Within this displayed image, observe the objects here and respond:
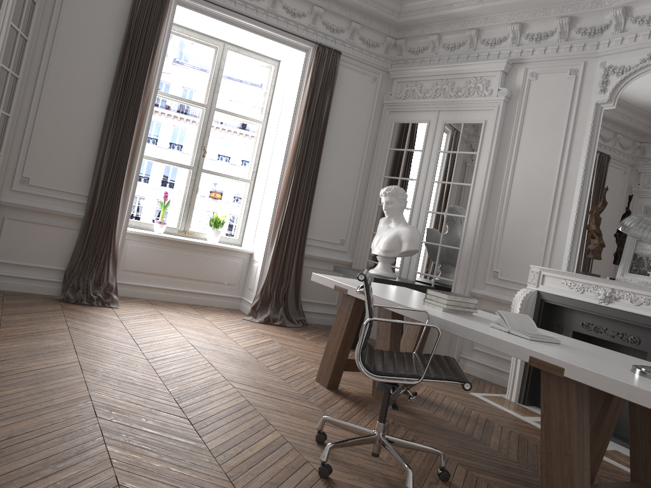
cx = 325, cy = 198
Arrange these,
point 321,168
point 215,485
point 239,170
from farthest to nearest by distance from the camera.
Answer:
point 239,170
point 321,168
point 215,485

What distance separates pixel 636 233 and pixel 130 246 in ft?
15.7

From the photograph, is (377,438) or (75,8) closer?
(377,438)

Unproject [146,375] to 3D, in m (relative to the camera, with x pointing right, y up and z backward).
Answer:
(-1.09, -1.08, -3.43)

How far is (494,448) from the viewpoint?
3.37 m

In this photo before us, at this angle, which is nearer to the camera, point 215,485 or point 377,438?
point 215,485

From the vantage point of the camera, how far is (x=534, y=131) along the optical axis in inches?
215

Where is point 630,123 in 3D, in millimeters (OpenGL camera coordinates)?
(2548, 626, -4696)

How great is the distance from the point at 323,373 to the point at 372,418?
2.03 ft

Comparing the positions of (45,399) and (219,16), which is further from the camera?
(219,16)

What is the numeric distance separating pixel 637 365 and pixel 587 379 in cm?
64

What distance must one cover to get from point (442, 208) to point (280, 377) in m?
2.77

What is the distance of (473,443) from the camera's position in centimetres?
339

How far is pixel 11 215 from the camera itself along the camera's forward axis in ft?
16.5

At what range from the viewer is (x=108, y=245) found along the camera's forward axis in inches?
210

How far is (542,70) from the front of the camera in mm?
5494

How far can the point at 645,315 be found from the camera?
387cm

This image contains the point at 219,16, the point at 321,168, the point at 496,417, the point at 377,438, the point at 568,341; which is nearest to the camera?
the point at 377,438

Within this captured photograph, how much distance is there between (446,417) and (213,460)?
75.6 inches

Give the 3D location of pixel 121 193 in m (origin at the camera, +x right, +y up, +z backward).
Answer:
(-1.96, 0.05, -5.38)

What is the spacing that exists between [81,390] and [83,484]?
1005 mm

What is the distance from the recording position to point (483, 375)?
5324 mm

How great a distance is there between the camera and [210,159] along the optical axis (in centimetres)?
945
